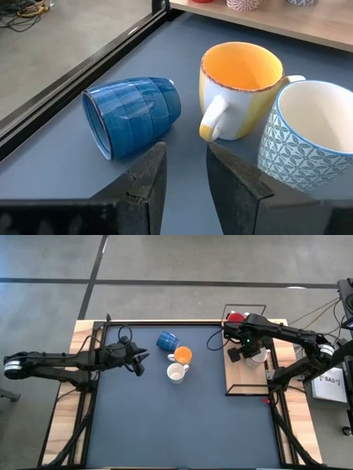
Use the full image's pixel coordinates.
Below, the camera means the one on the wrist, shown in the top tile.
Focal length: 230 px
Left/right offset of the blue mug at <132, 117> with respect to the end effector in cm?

left by 4.5

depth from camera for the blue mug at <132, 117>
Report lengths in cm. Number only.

23.8

